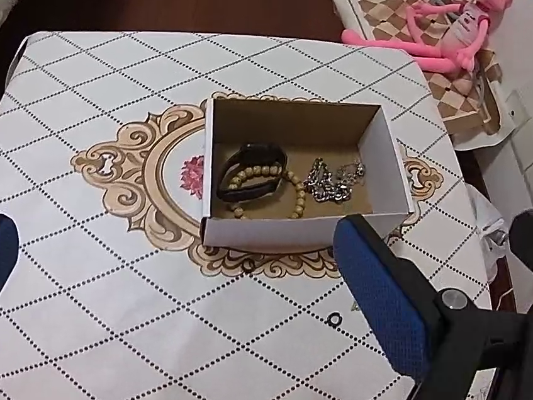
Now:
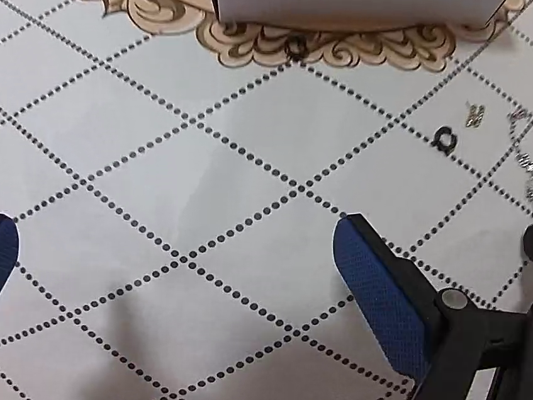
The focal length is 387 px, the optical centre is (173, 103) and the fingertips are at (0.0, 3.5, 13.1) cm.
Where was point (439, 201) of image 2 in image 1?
[326, 354]
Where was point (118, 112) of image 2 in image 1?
[139, 296]
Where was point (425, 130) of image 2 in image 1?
[321, 314]
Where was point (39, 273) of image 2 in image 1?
[86, 385]
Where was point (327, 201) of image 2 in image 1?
[257, 353]
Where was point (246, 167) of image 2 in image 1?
[212, 334]
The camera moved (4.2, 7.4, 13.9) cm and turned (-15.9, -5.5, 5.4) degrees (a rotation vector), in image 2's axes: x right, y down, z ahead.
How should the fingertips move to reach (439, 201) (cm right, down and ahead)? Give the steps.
Same point in image 1: (326, 354)
Lens distortion: significant, but it mostly cancels in the depth
Without the rotation = (326, 354) rotated by (15.9, 5.5, -5.4) degrees = (366, 214)
Disparity in x = 366 - 439 = -73 px
Pixels from centre = 366 - 173 = 193 px
Depth = (focal length * move right - pixels from centre * move ahead) / disparity = (387 * 4.2 - 193 * 13.9) / (-73) = (1625.4 - 2682.7) / (-73) = -1057.3 / (-73) = 14.5 cm
Right of the camera ~ 12.4 cm
Down from the camera ~ 4.5 cm
Offset = (right, down, depth) - fingertips = (12.4, 4.5, 14.5) - (0.0, 3.5, 13.1) = (12.4, 1.0, 1.4) cm
Is that point where the fingertips would close? no
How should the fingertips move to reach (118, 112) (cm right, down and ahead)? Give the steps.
Same point in image 1: (139, 296)
Lens distortion: significant, but it mostly cancels in the depth
Without the rotation = (139, 296) rotated by (15.9, 5.5, -5.4) degrees = (190, 176)
Disparity in x = 190 - 118 = 72 px
Pixels from centre = 190 - 173 = 17 px
Depth = (focal length * move right - pixels from centre * move ahead) / disparity = (387 * 4.2 - 17 * 13.9) / 72 = (1625.4 - 236.3) / 72 = 1389.1 / 72 = 19.3 cm
Right of the camera = (x - centre x) * depth / focal length = (118 - 173) * 19.3 / 387 = -2.7 cm
Down from the camera = (y - centre y) * depth / focal length = (112 - 103) * 19.3 / 387 = 0.4 cm
Offset = (right, down, depth) - fingertips = (-2.7, 0.4, 19.3) - (0.0, 3.5, 13.1) = (-2.7, -3.1, 6.2) cm
Is that point where the fingertips would close? no
